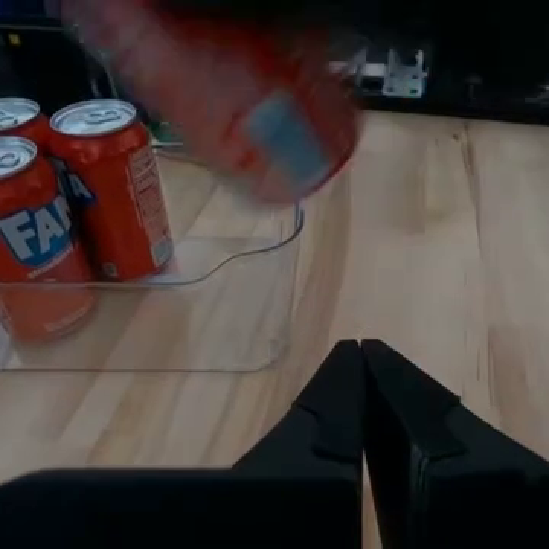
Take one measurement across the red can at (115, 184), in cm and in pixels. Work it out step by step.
Physical size ≈ 12.7 cm
Edges: (86, 101), (148, 275)
Size in the image = √((148 - 86)² + (275 - 101)²) = 185 px
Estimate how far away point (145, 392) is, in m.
0.307
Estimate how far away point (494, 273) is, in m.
0.401
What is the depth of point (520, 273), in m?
0.401
